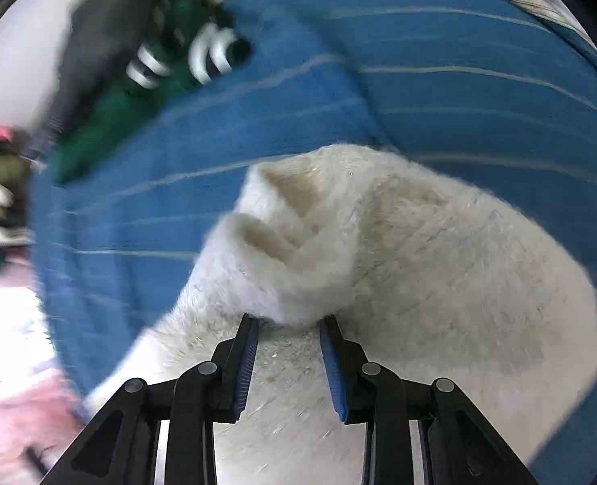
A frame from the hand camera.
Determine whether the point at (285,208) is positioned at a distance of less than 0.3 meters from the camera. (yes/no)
yes
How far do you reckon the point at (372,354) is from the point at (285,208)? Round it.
0.08 meters
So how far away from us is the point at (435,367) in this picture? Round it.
0.10 meters
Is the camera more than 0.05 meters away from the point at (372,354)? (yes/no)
yes
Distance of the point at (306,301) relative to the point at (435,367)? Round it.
0.07 meters
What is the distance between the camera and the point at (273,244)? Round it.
0.11 meters
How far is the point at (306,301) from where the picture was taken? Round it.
0.10 meters
